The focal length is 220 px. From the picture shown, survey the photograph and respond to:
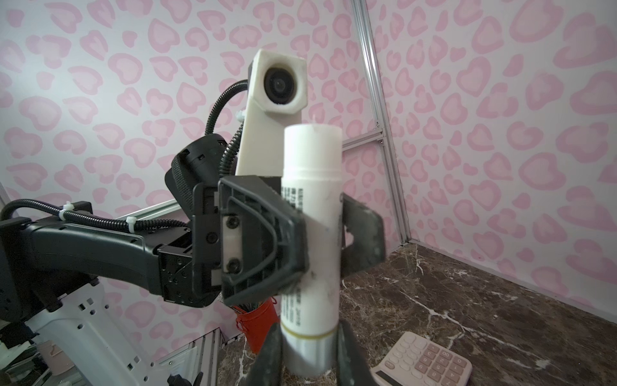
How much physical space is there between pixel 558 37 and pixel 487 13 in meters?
0.134

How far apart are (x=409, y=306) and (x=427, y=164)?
0.391 metres

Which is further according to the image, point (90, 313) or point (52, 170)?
point (52, 170)

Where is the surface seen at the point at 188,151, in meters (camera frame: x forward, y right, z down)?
(0.200, -0.109, -0.036)

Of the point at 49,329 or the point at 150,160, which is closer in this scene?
the point at 49,329

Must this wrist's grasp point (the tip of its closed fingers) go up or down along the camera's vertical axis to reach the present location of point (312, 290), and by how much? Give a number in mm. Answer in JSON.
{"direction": "up", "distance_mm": 17}

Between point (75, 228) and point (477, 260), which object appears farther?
point (477, 260)

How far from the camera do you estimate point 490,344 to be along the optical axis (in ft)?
1.314

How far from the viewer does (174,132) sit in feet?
1.952

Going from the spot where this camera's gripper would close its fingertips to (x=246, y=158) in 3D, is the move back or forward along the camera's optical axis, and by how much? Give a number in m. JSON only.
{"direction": "forward", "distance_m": 0.058}

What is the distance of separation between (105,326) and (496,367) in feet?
2.033

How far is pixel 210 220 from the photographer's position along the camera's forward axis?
0.130m

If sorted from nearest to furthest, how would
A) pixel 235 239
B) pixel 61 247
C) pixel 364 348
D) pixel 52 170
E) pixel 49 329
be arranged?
pixel 235 239 → pixel 61 247 → pixel 49 329 → pixel 364 348 → pixel 52 170

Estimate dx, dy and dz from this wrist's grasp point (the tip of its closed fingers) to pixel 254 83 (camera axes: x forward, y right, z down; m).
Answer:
(0.034, -0.030, -0.111)

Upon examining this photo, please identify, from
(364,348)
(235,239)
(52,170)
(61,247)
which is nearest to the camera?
(235,239)

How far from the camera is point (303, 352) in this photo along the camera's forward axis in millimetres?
81

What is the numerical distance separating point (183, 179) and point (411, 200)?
757mm

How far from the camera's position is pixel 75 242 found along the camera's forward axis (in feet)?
0.789

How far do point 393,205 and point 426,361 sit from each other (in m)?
0.522

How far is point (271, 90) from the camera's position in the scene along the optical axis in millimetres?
136

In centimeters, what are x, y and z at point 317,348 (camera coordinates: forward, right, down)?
(8.1, 0.4, 5.4)

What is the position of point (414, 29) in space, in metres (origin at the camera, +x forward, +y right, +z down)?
(0.586, 0.291, -0.417)

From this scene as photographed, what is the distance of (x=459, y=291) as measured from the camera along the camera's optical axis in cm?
53.0

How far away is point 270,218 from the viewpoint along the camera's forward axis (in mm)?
83

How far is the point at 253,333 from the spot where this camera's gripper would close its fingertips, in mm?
520

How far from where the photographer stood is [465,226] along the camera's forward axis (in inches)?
24.36

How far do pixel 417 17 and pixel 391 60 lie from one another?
12.2cm
